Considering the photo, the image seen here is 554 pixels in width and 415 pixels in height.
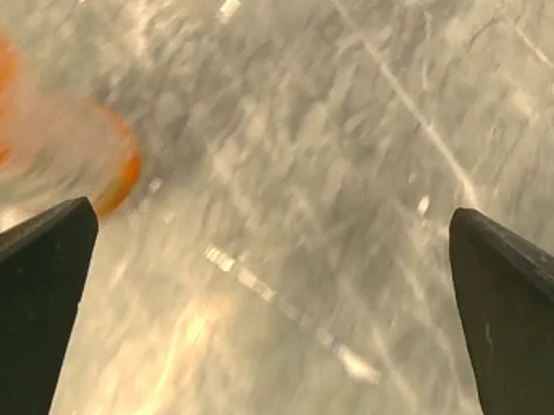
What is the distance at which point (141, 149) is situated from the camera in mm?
346

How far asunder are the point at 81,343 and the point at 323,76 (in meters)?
0.189

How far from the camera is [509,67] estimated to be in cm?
33.7

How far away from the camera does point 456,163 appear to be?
33.2cm

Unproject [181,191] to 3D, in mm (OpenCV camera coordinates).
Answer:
(-51, -9, 341)

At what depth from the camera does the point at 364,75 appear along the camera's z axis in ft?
1.124

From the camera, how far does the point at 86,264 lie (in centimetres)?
15.3

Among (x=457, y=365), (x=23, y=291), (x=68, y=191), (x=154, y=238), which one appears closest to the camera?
(x=23, y=291)

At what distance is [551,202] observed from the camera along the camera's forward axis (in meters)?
0.325

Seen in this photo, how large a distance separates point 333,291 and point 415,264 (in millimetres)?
44

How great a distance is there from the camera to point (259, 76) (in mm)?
347

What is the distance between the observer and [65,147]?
24.8 cm

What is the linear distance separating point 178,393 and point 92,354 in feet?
0.158

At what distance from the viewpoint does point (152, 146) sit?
1.135 feet

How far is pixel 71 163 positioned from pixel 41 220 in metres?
0.134

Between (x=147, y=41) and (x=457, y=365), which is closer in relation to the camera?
(x=457, y=365)

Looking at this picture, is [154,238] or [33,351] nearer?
[33,351]

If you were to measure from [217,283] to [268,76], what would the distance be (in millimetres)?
115

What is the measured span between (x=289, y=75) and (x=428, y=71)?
7.6 cm

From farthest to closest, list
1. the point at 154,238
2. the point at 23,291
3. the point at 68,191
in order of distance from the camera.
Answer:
the point at 154,238, the point at 68,191, the point at 23,291

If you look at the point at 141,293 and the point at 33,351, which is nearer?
the point at 33,351

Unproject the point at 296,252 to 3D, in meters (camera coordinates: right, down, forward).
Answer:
(0.010, 0.023, 0.332)

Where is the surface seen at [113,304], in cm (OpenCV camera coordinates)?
(-8.4, 4.9, 33.5)
